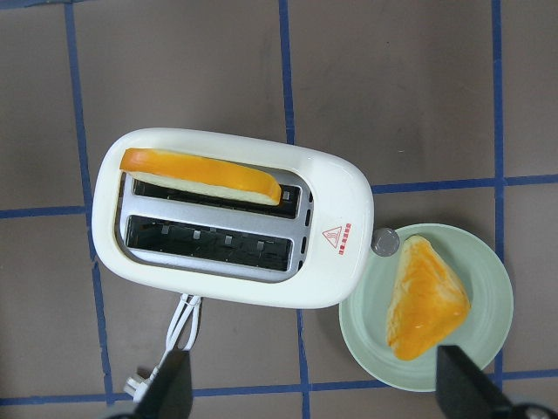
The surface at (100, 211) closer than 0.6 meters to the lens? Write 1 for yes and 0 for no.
1
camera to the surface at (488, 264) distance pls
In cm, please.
I'd estimate 46.5 centimeters.
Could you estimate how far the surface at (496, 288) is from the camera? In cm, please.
47.1 centimeters.
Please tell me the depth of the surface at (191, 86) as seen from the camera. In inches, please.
I'd estimate 18.4 inches.
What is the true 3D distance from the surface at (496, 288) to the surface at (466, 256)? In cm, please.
Around 5.1 centimeters, point to point.
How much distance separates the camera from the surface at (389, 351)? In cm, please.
48.9 centimeters from the camera.
